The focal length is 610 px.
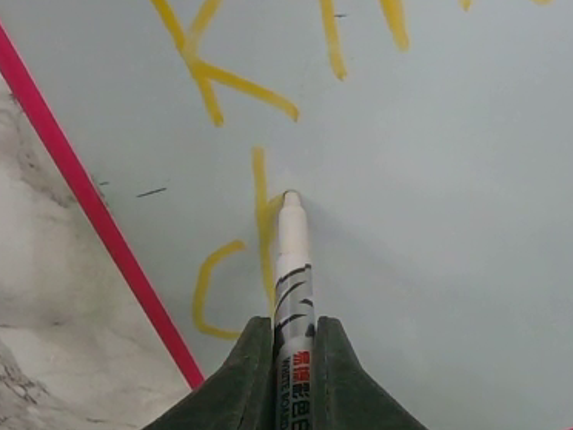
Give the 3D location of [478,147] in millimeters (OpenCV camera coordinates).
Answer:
(58, -20, 182)

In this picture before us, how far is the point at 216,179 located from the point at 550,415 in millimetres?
181

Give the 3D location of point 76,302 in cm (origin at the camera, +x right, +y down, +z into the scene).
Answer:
(-10.9, 4.6, 31.9)

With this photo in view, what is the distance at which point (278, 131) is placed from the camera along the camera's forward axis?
0.569ft

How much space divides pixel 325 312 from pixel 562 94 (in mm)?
102

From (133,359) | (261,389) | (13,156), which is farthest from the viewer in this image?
(13,156)

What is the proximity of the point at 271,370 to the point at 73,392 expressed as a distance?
8.85 inches

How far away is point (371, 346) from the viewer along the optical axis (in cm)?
21.8

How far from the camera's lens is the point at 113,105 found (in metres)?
0.165

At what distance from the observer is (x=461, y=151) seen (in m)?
0.182

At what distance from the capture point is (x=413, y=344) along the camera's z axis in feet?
0.720

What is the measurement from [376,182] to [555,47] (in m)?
0.063

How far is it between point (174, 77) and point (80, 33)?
0.081 ft

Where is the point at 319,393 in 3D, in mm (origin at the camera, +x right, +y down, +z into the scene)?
(6, 30, 98)

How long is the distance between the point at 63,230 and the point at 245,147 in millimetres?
185

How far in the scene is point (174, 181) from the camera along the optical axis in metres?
0.178

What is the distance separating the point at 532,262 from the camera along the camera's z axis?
206 millimetres

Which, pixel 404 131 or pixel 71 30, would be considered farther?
pixel 404 131

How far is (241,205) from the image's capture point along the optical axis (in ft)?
0.603

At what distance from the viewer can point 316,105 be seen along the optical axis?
0.560 feet

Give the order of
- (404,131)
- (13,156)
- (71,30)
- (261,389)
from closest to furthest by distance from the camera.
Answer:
(261,389)
(71,30)
(404,131)
(13,156)

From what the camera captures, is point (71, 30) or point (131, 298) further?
point (131, 298)

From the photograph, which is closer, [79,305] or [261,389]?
[261,389]
